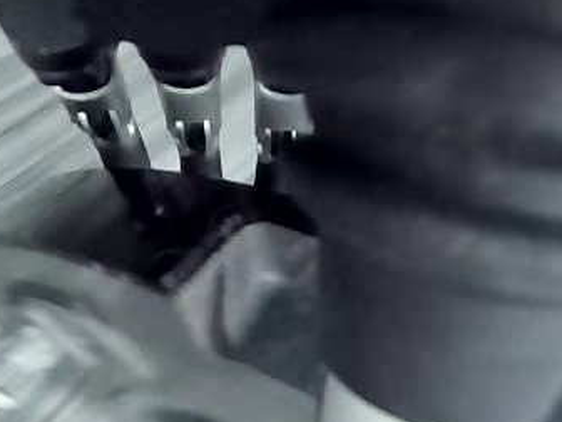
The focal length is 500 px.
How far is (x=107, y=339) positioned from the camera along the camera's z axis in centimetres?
13.7

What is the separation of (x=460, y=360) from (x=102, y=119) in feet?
0.430

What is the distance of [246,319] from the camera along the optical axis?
136mm

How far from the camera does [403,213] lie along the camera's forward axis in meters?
0.057

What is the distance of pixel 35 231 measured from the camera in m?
0.132

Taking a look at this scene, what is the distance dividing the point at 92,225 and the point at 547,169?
0.116m

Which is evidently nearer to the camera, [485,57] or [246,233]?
[485,57]

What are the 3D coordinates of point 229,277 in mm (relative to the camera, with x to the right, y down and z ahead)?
(-14, 18, 134)

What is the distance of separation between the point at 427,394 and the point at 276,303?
0.073 m

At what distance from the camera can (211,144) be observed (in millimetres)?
190

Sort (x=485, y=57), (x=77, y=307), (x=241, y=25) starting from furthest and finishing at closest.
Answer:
1. (x=77, y=307)
2. (x=241, y=25)
3. (x=485, y=57)

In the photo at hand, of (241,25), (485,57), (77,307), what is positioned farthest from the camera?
(77,307)

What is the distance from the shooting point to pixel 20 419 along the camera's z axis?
0.529 meters

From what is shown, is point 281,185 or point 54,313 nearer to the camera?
point 281,185

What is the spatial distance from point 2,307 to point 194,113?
0.294 feet

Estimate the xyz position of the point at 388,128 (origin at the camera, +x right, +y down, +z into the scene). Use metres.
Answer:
(0.011, -0.008, 0.056)

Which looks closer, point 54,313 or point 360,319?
point 360,319

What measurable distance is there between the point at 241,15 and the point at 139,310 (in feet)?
0.289

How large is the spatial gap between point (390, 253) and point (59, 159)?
1.911 feet

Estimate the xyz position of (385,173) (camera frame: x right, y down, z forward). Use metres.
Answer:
(0.011, -0.004, 0.058)

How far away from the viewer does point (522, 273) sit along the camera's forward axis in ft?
0.181

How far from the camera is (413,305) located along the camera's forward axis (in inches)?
2.41

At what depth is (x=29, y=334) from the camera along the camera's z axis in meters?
0.166
